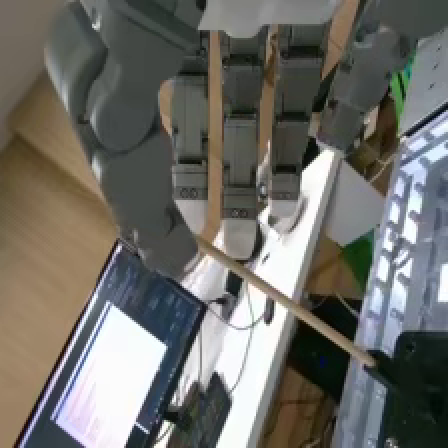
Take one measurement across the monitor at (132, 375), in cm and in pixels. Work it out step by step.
Physical span ≈ 32.6 cm
Endpoints: (67, 342), (172, 395)
Span in the image = √((172 - 67)² + (395 - 342)²) = 118 px
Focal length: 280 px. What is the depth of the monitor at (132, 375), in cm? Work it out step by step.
Depth = focal length × physical span / span in the image = 280 × 32.6 / 118 = 77.4 cm
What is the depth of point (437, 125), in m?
0.273
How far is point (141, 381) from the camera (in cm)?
78.2
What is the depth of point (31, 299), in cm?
223.1
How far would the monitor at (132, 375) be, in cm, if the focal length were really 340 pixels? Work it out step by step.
Depth = focal length × physical span / span in the image = 340 × 32.6 / 118 = 93.9 cm
